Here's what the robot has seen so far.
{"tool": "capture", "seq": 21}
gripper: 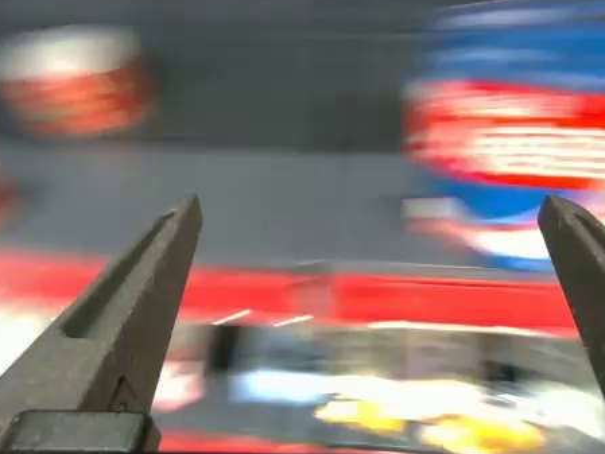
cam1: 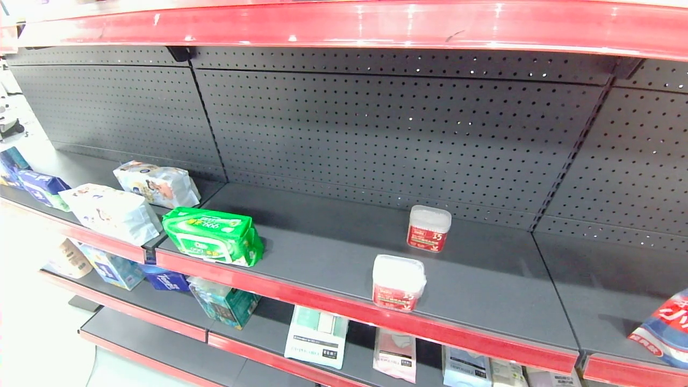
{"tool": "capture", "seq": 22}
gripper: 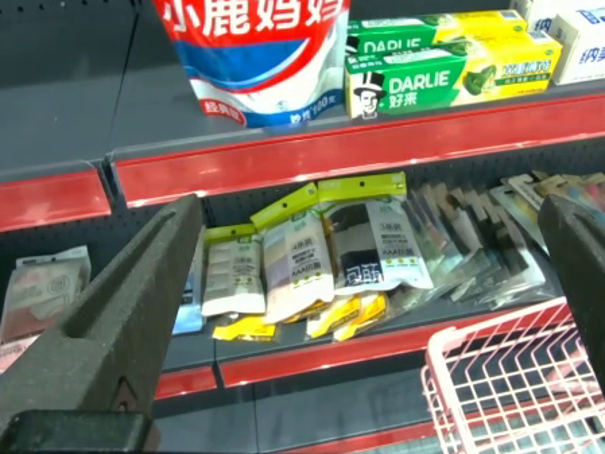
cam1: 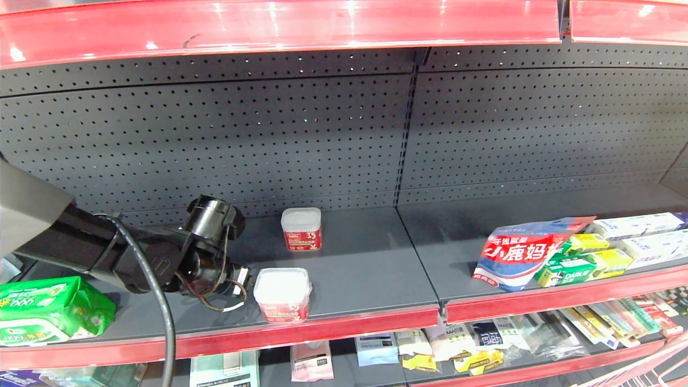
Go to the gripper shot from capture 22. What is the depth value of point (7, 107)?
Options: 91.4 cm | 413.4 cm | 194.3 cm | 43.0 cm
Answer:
43.0 cm
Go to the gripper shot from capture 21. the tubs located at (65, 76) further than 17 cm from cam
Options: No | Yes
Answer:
Yes
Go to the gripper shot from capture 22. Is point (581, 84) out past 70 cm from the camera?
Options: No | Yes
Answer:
No
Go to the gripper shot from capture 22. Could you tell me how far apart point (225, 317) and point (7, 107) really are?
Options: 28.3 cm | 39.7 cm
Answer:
39.7 cm
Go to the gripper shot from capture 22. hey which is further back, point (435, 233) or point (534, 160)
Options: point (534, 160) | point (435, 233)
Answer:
point (534, 160)
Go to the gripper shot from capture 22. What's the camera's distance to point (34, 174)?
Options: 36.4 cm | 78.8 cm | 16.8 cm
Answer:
36.4 cm
